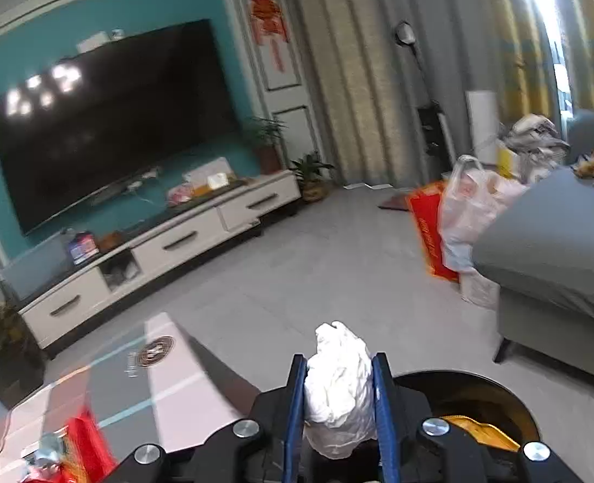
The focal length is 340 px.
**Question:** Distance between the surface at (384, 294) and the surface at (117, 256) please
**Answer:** Measured point to point, the surface at (384, 294) and the surface at (117, 256) are 1.55 m apart.

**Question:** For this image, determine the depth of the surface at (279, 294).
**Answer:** The estimated depth of the surface at (279, 294) from the camera is 1.47 m.

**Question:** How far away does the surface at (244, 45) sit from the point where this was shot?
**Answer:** The estimated depth of the surface at (244, 45) from the camera is 2.27 m.

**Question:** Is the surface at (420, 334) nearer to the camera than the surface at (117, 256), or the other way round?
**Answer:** Of the surface at (117, 256) and the surface at (420, 334), the one in front from the camera's view is the surface at (420, 334).

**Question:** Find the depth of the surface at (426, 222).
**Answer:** The scene depth at the surface at (426, 222) is 1.14 m.

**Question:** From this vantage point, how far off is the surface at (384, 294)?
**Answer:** The camera is separated from the surface at (384, 294) by 1.22 m.

